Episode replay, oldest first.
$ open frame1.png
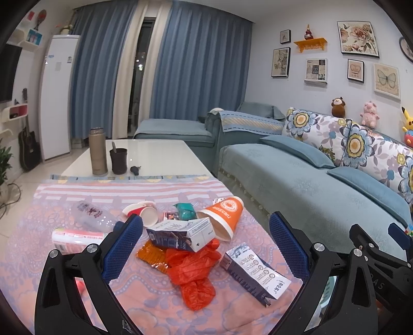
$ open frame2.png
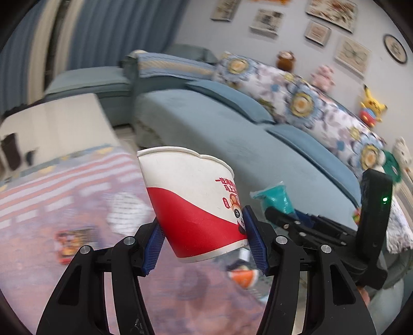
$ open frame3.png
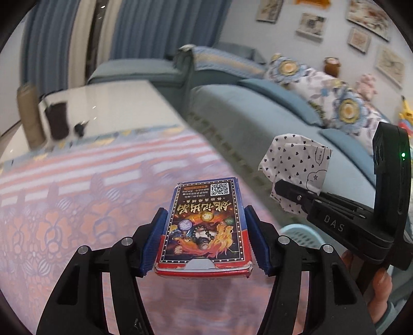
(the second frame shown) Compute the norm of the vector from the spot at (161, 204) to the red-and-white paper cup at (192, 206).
0.7in

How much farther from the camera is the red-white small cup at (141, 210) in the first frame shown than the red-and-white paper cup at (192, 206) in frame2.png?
9.7in

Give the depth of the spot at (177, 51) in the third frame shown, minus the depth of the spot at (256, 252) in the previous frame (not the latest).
38.1in

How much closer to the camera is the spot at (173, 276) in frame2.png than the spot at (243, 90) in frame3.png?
28.1in

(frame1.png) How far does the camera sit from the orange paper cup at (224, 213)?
13.9in

